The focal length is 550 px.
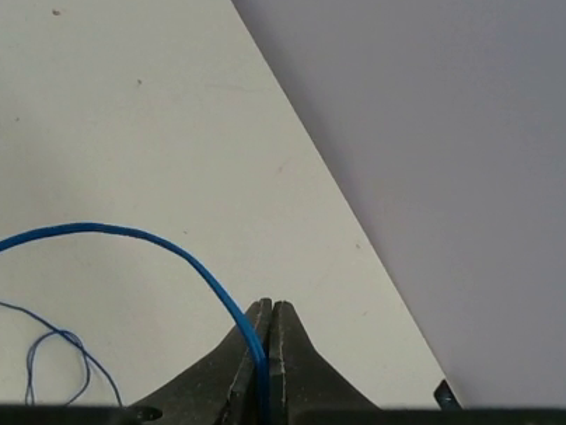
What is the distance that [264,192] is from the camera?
595 millimetres

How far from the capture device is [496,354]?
0.625m

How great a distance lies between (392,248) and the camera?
2.163 feet

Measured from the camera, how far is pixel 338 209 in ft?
2.140

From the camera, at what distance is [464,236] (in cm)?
58.8

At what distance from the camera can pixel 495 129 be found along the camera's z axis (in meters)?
0.516

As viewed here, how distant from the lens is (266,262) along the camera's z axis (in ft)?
1.869

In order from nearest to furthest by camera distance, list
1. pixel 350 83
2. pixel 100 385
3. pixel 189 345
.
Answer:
pixel 100 385, pixel 189 345, pixel 350 83

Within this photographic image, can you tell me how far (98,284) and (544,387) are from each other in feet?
1.620

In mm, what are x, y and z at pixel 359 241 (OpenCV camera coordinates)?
(92, 36, 658)

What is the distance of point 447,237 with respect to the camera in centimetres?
60.3

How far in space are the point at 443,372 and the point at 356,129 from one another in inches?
12.86

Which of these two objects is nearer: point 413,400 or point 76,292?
point 76,292

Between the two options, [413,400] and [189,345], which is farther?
[413,400]

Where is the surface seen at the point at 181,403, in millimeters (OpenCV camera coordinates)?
(-15, 28, 78)

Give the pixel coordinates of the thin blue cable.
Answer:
(56,230)

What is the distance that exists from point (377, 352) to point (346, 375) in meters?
0.056

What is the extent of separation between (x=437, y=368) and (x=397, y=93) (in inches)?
13.65
